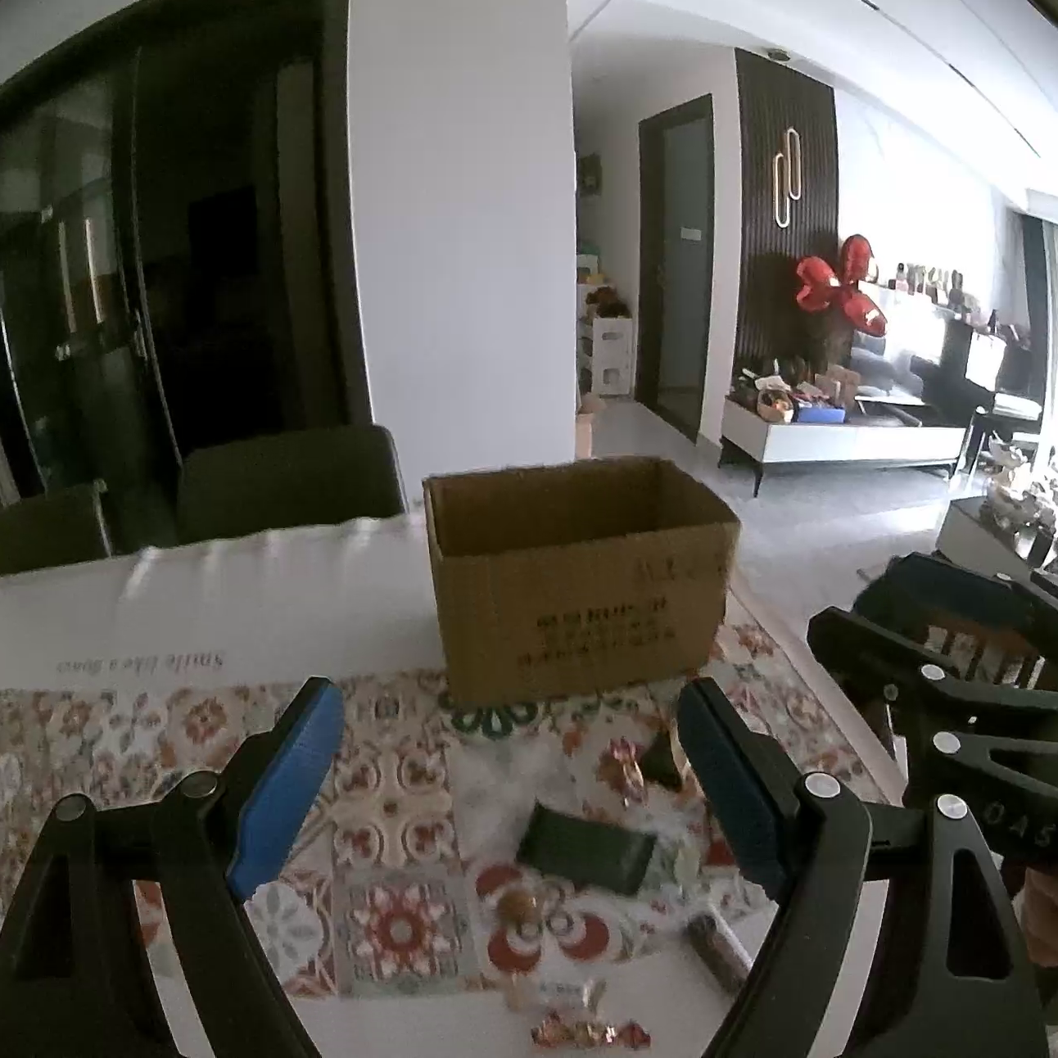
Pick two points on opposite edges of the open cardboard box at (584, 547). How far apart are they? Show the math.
Real span ≈ 21.0 cm
Opposite edges: (575, 462), (601, 693)
Span in pixels = sqrt((601 - 575)^2 + (693 - 462)^2) = 232 px
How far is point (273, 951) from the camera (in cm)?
22.4
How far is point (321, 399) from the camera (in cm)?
142.5
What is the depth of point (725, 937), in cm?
22.0
